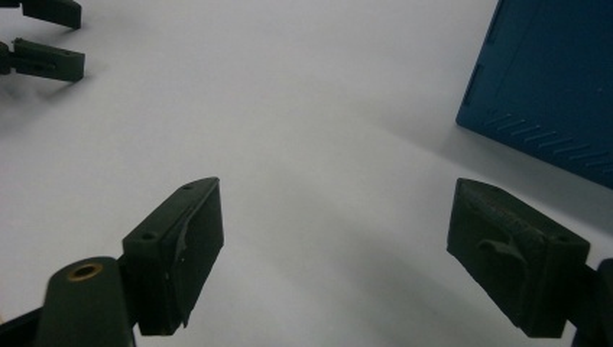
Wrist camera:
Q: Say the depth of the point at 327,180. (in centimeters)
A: Approximately 16.8 centimeters.
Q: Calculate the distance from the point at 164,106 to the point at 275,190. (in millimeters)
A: approx 111 millimeters
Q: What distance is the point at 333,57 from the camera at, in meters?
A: It's about 0.213 meters away.
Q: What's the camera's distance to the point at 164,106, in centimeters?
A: Close to 21.9 centimeters.
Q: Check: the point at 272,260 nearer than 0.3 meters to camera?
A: Yes.
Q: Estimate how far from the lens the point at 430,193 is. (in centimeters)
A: Maybe 15.4 centimeters.
